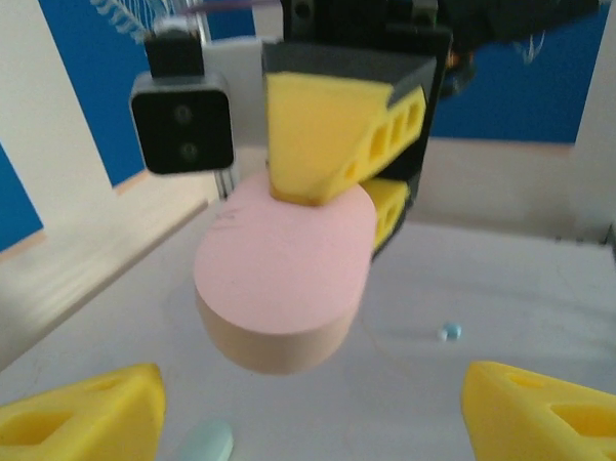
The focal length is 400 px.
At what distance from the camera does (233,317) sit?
8.2cm

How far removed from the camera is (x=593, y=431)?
0.065m

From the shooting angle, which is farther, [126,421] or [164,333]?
[164,333]

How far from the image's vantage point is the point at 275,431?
39.7 cm

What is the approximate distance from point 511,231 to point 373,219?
70.1 cm

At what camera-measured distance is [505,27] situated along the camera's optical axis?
19.0cm

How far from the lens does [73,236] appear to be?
0.595 m

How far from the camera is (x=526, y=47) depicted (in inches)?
22.40

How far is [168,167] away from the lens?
18.4 cm

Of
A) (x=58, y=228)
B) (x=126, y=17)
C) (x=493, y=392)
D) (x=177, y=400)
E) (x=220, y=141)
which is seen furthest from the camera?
(x=126, y=17)

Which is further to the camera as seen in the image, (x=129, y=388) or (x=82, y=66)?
(x=82, y=66)

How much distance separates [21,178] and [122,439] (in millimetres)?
571

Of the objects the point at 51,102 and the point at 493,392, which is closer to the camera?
the point at 493,392

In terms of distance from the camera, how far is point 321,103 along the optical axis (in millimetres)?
104

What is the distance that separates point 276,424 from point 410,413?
13.5 centimetres

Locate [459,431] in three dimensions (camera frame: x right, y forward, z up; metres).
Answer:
(0.143, 0.377, -0.190)

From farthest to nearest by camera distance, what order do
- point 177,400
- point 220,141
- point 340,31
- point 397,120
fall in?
point 177,400, point 220,141, point 340,31, point 397,120

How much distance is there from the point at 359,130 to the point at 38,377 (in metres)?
0.556

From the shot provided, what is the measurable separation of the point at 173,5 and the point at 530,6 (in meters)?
0.701

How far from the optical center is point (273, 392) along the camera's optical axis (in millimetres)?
437

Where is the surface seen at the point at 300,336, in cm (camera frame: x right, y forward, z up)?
(-0.1, 8.2, -2.2)

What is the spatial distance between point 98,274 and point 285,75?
637 millimetres

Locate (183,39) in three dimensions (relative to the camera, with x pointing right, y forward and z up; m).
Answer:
(-0.051, 0.165, 0.079)
